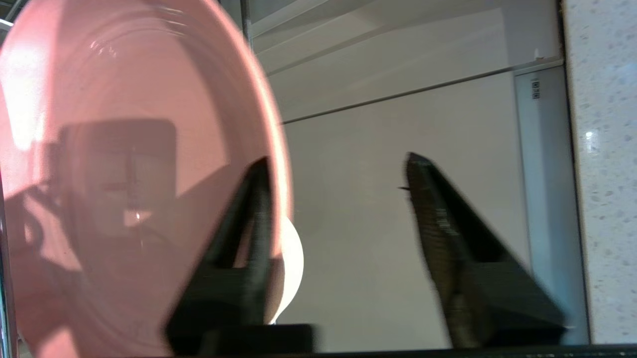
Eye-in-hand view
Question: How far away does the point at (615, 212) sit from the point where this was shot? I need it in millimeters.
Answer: 225 mm.

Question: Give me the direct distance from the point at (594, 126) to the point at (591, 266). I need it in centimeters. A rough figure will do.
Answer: 10 cm.

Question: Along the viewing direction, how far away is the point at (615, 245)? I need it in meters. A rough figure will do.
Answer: 0.23 m.

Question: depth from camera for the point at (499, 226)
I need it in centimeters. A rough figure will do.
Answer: 28 cm.

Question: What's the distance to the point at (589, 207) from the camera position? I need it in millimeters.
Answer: 233 mm.

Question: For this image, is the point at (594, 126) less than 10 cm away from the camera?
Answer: No.

